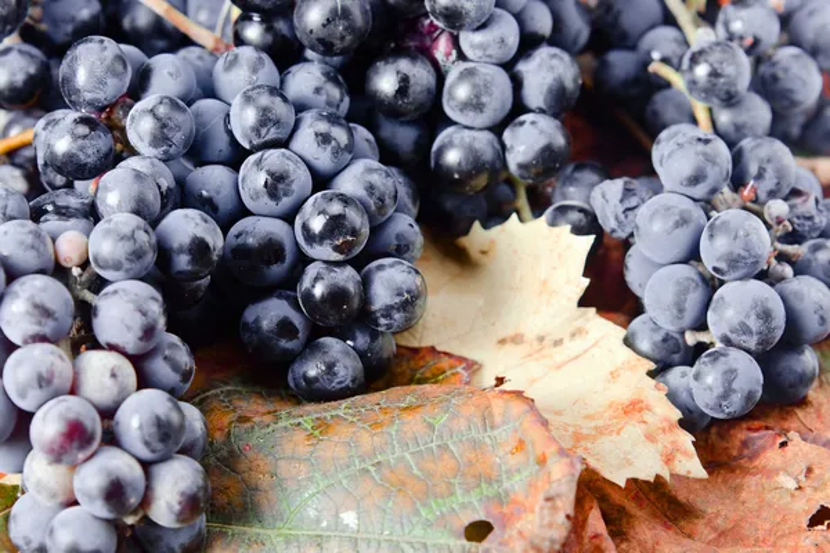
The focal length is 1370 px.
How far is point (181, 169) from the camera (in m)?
0.26
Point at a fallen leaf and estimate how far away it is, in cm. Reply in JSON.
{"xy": [551, 347], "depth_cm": 27.6}
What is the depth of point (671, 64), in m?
0.31
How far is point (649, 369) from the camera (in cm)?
26.9
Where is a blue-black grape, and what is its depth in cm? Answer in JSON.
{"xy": [747, 315], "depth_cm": 25.9}
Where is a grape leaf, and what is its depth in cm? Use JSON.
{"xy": [385, 473], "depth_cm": 23.9}
